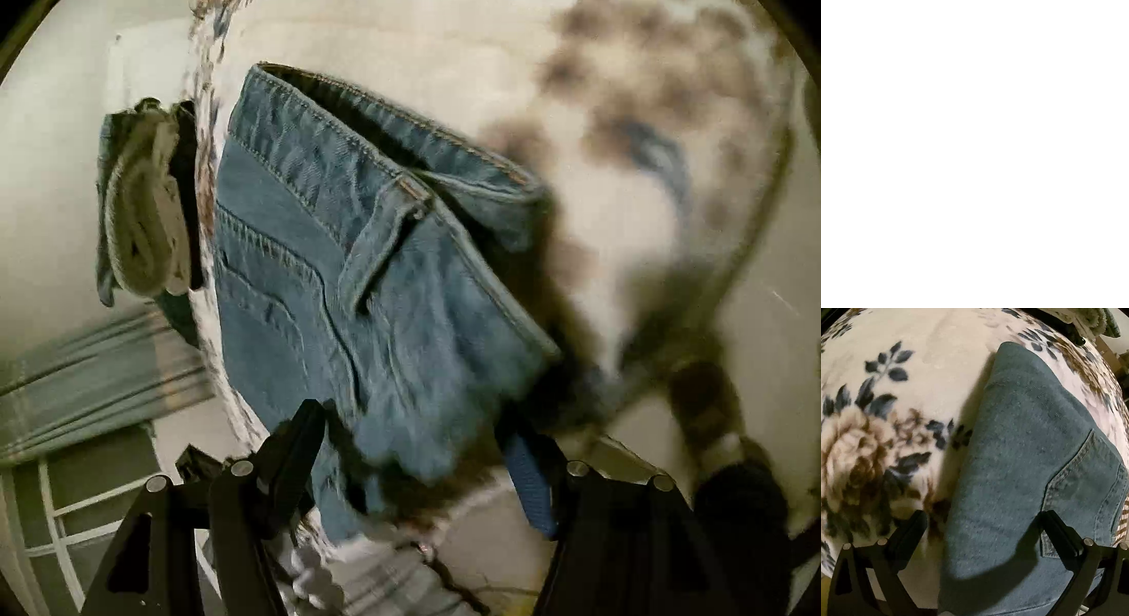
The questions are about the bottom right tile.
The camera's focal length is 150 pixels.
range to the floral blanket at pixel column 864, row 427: 3.9 inches
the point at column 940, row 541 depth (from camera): 4.4 inches
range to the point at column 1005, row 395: 3.9 inches
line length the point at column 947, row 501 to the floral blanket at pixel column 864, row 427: 4.0 inches
